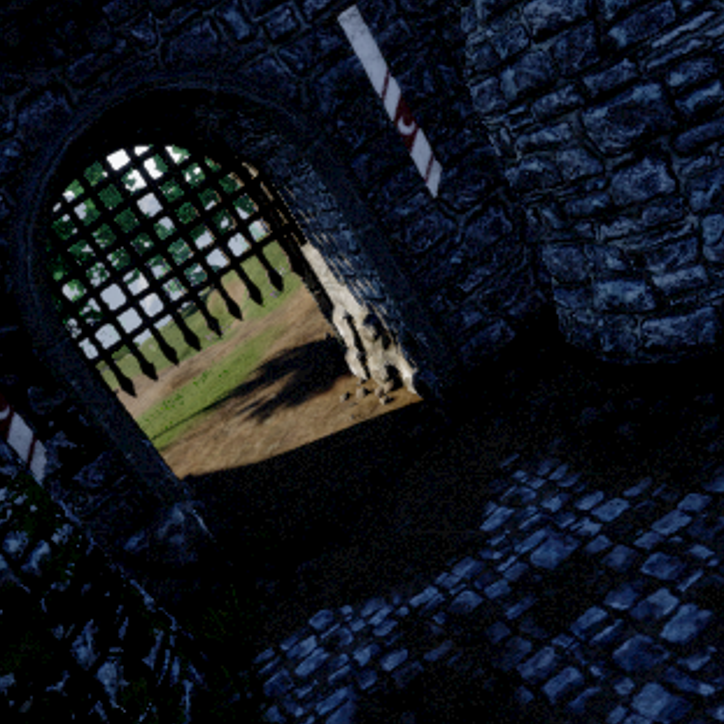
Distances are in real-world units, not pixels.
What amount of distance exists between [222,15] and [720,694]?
9872 millimetres

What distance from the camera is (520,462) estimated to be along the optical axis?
10.1 metres

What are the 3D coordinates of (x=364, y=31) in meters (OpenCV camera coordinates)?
(-0.04, -4.48, 10.46)

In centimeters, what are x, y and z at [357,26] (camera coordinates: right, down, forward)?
(-13, -453, 1041)

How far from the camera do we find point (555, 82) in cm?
940

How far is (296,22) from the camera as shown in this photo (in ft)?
36.1

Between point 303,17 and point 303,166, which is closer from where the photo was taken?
point 303,17

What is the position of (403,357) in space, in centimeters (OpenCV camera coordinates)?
(68, -6, 1392)

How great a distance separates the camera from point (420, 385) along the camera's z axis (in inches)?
525

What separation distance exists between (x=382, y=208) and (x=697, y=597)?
720 cm

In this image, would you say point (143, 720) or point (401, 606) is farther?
point (401, 606)

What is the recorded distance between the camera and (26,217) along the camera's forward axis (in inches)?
377

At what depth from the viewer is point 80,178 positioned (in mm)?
12651

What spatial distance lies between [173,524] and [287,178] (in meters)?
6.42

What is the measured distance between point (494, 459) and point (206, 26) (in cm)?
726

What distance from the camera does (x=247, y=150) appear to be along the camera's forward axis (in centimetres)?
1348

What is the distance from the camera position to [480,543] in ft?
29.3

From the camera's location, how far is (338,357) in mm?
18167

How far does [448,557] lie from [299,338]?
13.0m

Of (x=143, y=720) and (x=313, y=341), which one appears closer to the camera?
(x=143, y=720)

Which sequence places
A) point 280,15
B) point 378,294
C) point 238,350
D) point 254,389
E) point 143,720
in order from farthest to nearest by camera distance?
point 238,350
point 254,389
point 378,294
point 280,15
point 143,720

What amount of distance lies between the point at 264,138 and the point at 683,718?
32.6 ft

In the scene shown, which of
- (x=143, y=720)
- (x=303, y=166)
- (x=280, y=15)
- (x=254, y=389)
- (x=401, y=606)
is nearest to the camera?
(x=143, y=720)
